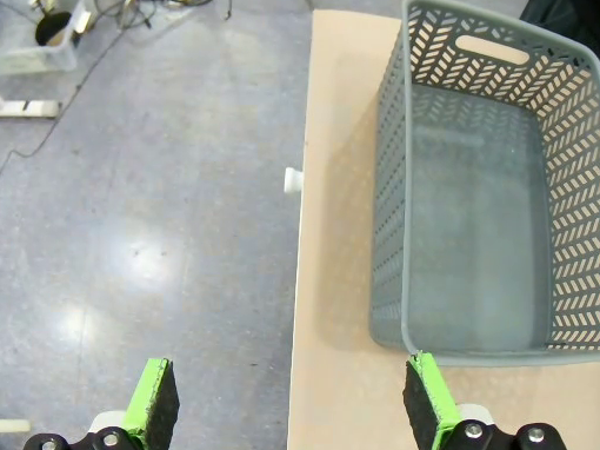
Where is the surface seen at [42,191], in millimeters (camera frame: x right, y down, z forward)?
(-866, -118, 1259)

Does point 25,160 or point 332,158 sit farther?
point 25,160

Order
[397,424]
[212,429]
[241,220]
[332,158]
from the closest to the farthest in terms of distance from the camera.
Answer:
[397,424], [332,158], [212,429], [241,220]

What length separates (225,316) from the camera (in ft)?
3.953

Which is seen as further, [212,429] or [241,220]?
[241,220]

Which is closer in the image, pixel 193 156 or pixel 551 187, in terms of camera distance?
pixel 551 187

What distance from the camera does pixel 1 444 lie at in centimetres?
101.9

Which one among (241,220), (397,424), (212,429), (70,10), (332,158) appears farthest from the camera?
(70,10)

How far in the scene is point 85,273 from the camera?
120.0 cm

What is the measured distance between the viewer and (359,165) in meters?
0.417

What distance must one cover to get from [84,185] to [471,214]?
4.063 feet

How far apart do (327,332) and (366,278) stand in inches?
2.42

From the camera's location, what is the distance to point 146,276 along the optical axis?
3.987 feet

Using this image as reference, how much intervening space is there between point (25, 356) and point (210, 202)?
784 mm

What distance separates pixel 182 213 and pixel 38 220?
1.674 ft

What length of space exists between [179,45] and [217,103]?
0.305 metres

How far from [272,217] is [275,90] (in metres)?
0.454

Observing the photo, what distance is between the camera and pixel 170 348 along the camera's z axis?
116.5cm

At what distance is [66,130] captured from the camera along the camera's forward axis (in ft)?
4.337

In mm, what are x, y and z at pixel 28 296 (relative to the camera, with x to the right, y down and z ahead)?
(-870, 220, 1164)

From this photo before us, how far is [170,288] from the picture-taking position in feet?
3.976

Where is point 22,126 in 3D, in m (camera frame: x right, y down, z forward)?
(-1.021, -0.367, 1.316)

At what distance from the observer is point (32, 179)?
4.155 feet
